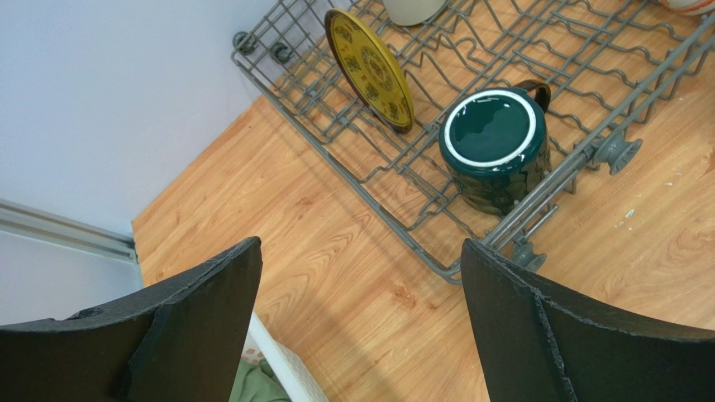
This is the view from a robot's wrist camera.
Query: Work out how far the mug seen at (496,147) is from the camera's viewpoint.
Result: Roughly 10.9 in from the viewpoint.
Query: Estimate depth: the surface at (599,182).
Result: Roughly 12.6 in from the viewpoint.
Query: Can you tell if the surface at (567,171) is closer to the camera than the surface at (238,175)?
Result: Yes.
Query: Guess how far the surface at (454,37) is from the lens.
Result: It's about 18.0 in away.
